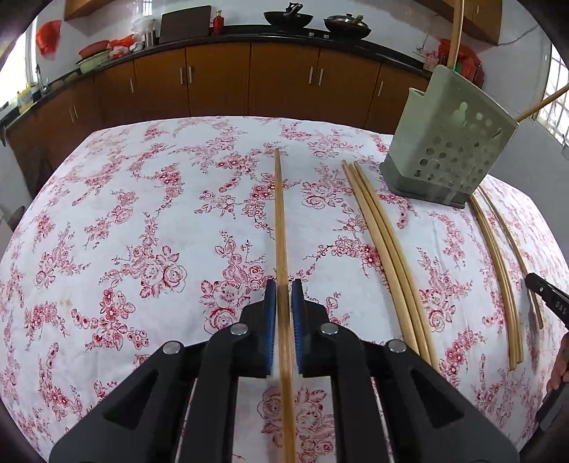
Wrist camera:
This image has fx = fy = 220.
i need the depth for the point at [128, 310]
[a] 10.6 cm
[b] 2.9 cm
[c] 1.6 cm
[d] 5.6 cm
a
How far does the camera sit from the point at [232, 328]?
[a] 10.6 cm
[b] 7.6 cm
b
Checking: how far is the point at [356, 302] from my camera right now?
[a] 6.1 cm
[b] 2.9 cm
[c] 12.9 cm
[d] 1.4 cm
c
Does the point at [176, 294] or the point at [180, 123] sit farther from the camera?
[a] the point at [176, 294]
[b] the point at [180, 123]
b
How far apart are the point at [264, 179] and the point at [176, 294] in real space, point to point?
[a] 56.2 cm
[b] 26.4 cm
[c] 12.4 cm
c
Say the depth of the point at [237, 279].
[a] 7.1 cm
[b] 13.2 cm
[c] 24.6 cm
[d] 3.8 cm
b
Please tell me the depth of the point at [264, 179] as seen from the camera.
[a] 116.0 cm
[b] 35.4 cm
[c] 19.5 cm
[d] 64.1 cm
c
